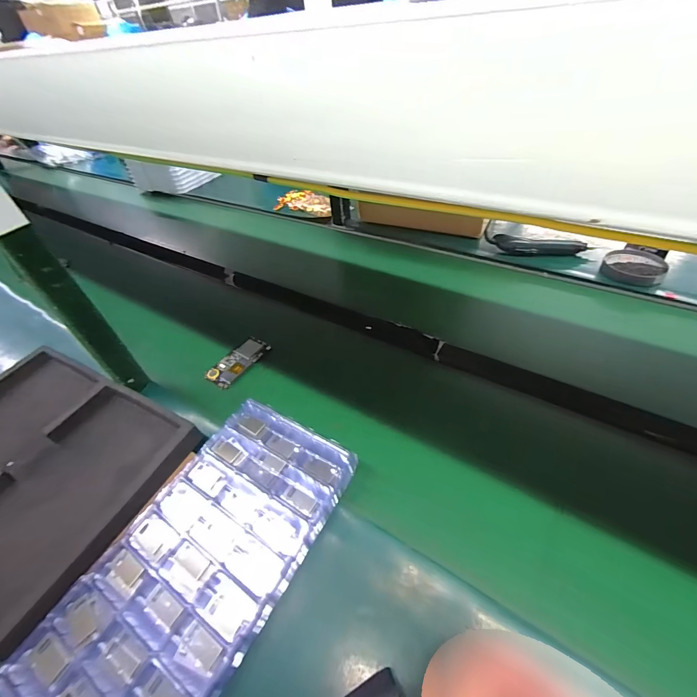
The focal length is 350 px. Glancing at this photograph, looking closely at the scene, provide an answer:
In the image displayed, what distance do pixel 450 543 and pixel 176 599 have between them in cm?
34.0

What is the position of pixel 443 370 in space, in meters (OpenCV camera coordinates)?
(0.179, 0.041, 0.657)

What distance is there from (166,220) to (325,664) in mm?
1539

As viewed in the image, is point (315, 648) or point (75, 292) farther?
point (75, 292)

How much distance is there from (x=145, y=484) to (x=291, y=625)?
0.26 meters

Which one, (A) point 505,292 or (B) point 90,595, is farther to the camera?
(A) point 505,292

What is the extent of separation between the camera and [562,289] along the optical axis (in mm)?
807

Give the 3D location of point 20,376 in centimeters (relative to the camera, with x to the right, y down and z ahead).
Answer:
(-62.2, 5.3, 66.0)

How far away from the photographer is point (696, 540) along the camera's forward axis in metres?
0.46

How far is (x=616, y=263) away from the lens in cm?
74.9

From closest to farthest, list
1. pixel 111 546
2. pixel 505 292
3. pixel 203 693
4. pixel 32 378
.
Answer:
pixel 203 693
pixel 111 546
pixel 32 378
pixel 505 292

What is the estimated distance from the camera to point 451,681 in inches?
11.75

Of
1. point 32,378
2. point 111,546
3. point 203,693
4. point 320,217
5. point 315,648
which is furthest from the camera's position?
point 320,217

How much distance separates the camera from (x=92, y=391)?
1.961 feet

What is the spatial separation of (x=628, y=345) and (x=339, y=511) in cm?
61.3

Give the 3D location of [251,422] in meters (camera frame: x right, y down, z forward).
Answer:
(-0.150, 0.114, 0.537)

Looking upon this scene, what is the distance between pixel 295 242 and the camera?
1378 millimetres

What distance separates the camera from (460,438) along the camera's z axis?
63.7 centimetres

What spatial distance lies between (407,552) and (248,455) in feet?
0.81

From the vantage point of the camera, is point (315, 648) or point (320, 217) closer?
point (315, 648)

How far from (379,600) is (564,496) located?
1.206 feet

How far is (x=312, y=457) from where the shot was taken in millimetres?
483

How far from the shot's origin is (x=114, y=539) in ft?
1.45
